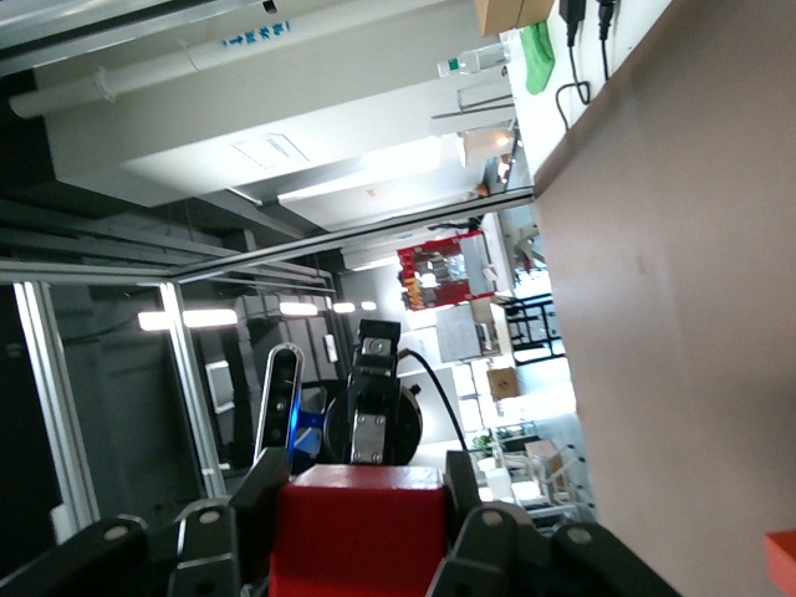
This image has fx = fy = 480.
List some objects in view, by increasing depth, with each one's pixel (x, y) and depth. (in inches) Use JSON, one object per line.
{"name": "green cloth", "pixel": [535, 41], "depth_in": 39.2}
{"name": "clear plastic bottle", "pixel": [469, 61], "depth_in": 53.6}

